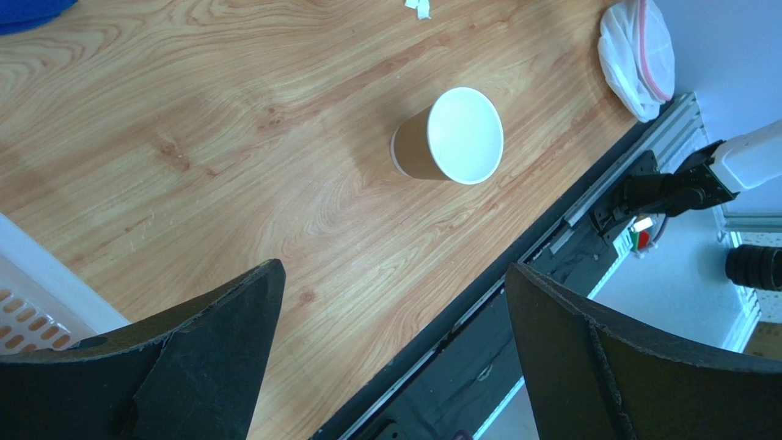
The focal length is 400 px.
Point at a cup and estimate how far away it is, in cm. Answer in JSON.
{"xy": [446, 141], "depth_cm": 36.5}
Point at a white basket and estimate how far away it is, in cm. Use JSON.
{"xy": [74, 315], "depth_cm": 21.1}
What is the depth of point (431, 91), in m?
0.454
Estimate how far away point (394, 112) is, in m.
0.430
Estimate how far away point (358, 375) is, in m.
0.411
